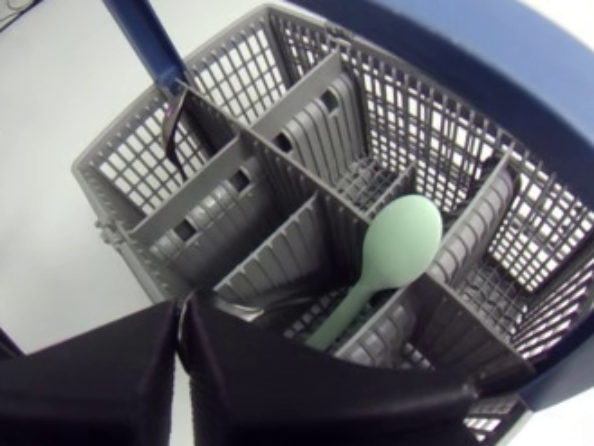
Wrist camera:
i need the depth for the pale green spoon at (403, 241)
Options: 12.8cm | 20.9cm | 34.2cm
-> 12.8cm
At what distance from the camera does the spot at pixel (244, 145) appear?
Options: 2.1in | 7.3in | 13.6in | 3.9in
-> 7.3in
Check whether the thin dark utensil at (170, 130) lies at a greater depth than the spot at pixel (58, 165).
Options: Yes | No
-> No
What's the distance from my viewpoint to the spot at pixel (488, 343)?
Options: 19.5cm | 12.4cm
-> 12.4cm
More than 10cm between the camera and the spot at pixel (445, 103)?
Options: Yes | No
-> Yes
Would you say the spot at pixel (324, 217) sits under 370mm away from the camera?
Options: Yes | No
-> Yes
